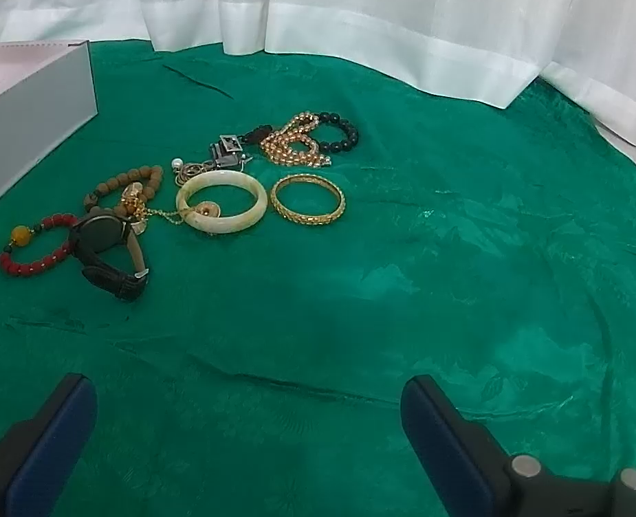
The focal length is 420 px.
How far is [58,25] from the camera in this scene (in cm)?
58.2

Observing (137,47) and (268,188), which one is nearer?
(268,188)

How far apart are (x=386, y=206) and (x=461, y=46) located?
0.359 meters

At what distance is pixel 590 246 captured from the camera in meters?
0.402

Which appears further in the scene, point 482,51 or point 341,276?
point 482,51

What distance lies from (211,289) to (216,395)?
8.4cm

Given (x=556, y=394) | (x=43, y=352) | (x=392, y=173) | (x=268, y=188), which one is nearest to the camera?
(x=43, y=352)

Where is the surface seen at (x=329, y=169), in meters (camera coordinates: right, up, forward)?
(0.012, 0.088, 0.418)

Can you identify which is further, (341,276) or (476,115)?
(476,115)

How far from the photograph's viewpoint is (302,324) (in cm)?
28.6

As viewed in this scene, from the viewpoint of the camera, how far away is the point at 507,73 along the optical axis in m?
0.581

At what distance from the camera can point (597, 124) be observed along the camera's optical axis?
2.193 ft

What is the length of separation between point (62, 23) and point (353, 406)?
782mm

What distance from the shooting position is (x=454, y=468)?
80mm

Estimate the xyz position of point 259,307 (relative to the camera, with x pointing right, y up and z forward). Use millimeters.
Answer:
(-40, -34, 290)

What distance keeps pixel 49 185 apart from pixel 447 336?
381mm

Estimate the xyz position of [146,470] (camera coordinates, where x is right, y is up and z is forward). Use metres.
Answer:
(-0.090, -0.118, 0.199)

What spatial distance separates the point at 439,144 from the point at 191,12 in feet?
1.463

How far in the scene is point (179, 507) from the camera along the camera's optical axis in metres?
0.189

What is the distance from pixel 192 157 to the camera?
409 mm

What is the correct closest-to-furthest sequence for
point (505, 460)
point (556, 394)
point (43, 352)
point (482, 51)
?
point (505, 460)
point (43, 352)
point (556, 394)
point (482, 51)

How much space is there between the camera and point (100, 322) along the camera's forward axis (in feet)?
0.847

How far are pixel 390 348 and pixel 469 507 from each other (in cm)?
21.2
